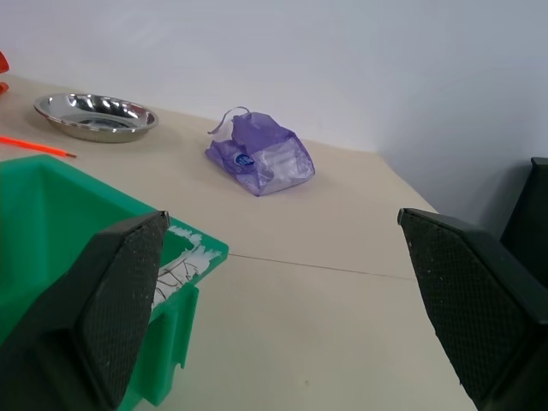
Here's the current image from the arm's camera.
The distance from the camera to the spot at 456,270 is 7.4 cm.
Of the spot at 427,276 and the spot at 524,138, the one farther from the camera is the spot at 524,138.
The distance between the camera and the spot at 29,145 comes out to 39.9 cm.
